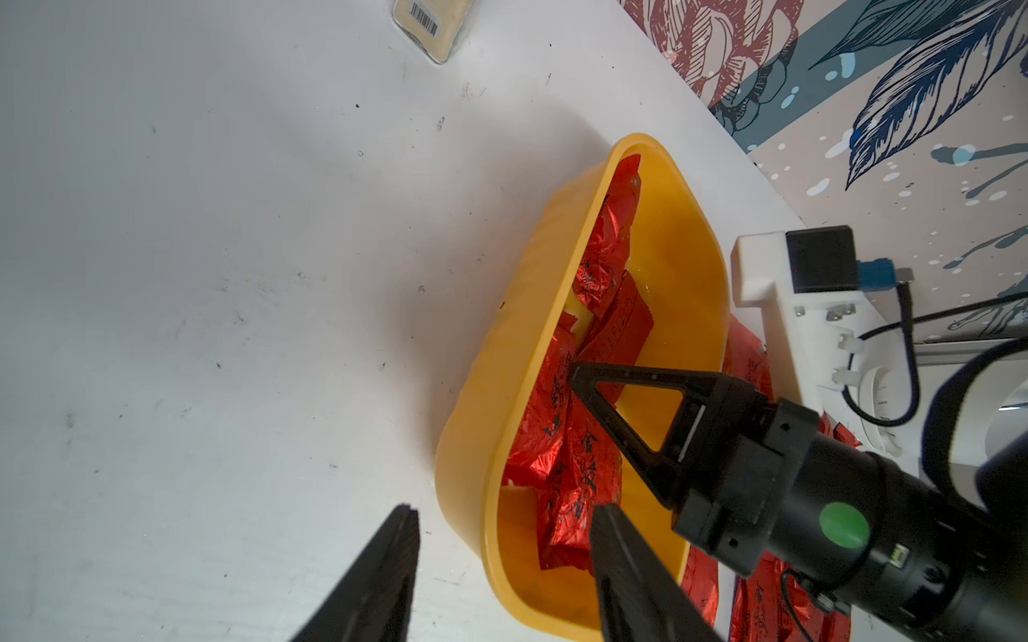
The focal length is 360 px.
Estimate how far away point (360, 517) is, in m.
0.186
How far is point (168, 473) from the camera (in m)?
0.154
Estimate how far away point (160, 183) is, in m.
0.167
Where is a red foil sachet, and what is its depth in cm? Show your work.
Pixel: (605, 257)
Endpoints: (587, 308), (639, 165)
Apparent size = √((639 − 587)² + (308 − 165)²) = 152 px
Physical size ≈ 9.0 cm
Distance from the camera = focal length × physical size ÷ apparent size = 360 × 9.0 ÷ 152 = 21.3 cm
